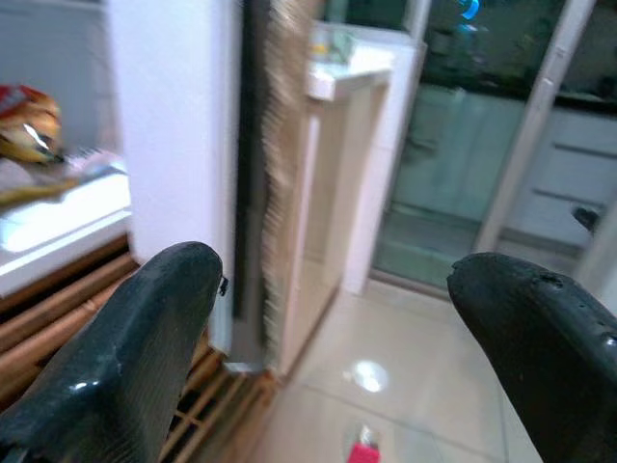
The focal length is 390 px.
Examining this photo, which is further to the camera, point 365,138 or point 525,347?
point 365,138

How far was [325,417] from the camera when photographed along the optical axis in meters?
0.958

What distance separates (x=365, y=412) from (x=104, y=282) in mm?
816

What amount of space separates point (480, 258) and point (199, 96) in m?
0.205

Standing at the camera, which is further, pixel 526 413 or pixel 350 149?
pixel 350 149

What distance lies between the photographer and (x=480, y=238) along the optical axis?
1.325m

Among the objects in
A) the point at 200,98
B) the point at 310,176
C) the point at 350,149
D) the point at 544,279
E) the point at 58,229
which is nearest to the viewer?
the point at 544,279

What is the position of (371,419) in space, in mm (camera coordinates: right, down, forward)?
(163, 478, 967)

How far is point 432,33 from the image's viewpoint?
3.740 ft

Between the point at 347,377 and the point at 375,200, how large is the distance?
1.753 feet

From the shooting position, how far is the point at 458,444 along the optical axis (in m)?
0.931

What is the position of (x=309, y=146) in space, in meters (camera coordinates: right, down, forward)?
(0.007, -0.149, 0.719)

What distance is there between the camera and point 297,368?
3.529 feet

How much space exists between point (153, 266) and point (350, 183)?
993 mm

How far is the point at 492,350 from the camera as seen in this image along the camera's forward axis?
0.283 ft

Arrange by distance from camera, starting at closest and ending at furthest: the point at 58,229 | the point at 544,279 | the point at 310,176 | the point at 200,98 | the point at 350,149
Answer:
the point at 544,279 < the point at 200,98 < the point at 58,229 < the point at 310,176 < the point at 350,149

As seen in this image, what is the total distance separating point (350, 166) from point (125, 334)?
964 mm

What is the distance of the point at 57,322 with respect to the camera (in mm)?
325

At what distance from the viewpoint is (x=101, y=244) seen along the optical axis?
0.408 m

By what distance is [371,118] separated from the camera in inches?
42.64

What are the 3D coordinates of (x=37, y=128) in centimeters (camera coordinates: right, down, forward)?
(-27.4, -10.0, 39.8)

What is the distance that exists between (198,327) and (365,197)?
46.09 inches
